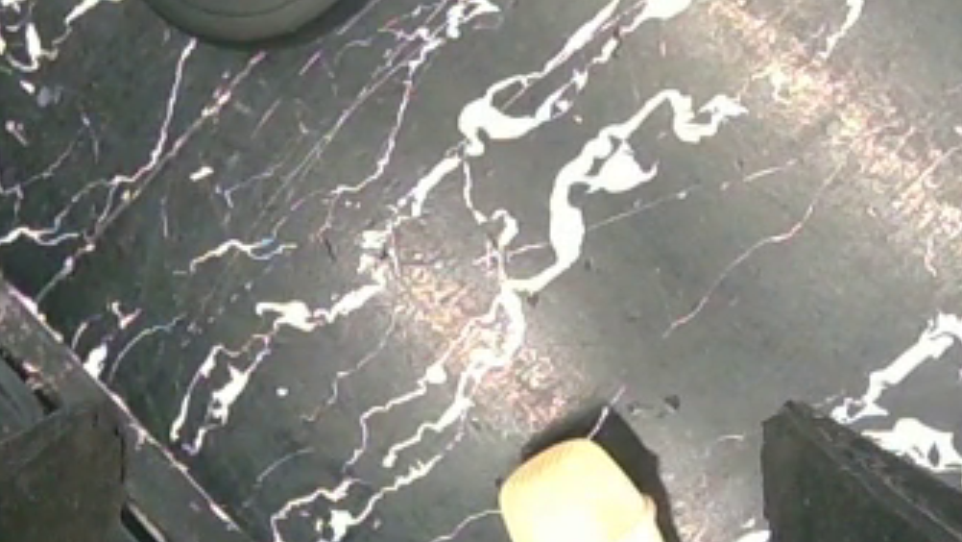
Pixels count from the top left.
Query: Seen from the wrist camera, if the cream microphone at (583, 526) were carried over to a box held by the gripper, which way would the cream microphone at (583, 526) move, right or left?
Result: left
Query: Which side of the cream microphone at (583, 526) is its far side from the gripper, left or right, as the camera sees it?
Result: right
